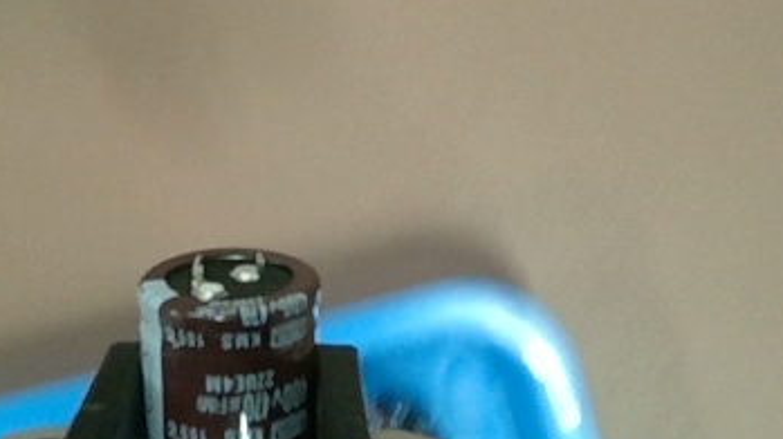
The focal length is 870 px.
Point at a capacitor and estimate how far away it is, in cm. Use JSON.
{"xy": [225, 312], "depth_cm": 13.2}
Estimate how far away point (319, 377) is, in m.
0.147
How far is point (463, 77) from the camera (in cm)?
29.6
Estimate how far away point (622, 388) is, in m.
0.300
